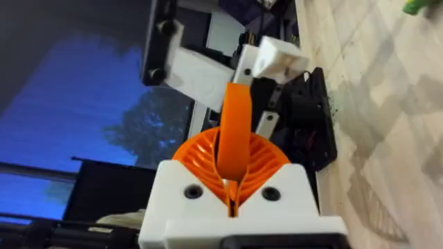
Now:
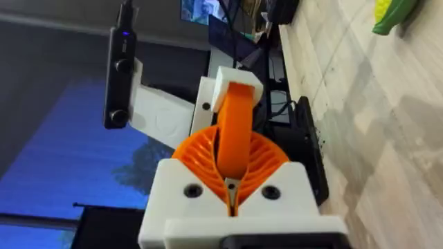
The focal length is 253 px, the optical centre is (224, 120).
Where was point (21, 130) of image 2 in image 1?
[14, 81]
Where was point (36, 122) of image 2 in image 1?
[28, 74]
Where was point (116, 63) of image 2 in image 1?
[159, 25]
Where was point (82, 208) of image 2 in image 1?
[80, 162]
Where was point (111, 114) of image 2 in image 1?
[151, 72]
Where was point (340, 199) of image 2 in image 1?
[348, 161]
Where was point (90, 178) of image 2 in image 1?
[86, 133]
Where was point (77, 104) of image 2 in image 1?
[71, 58]
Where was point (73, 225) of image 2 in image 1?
[72, 177]
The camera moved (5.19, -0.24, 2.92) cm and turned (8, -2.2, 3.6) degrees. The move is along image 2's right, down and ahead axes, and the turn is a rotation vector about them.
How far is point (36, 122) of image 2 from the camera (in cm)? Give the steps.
In image 1: (28, 74)
Lens distortion: small
With the camera's turn undone = (28, 74) rotated by (-8, 2.2, -3.6) degrees = (44, 122)
Disparity in x = 44 - 36 = 8 px, too small to triangulate
Estimated depth ≈ 218.9 cm
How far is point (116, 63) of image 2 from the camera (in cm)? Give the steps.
In image 1: (159, 25)
Lens distortion: small
With the camera's turn undone = (159, 25) rotated by (-8, 2.2, -3.6) degrees = (167, 68)
Disparity in x = 167 - 116 = 51 px
Pixels from centre = 167 - 224 = -57 px
Depth = (focal length · move right - pixels from centre · move ahead) / disparity = (253 · 5.19 - (-57) · 2.92) / 51 = (1313.07 - (-166.44)) / 51 = 1479.51 / 51 = 29.0 cm
